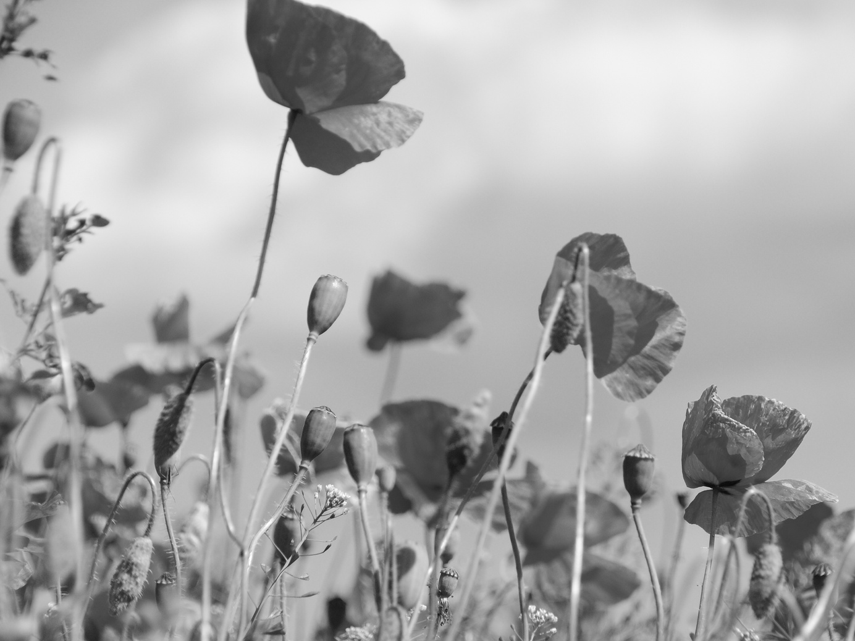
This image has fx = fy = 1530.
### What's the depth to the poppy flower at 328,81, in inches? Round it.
16 inches

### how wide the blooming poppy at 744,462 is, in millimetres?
41 millimetres

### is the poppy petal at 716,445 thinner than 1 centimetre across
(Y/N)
N

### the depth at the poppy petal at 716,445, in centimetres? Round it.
42 centimetres

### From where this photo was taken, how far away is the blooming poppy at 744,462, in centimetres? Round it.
41 centimetres

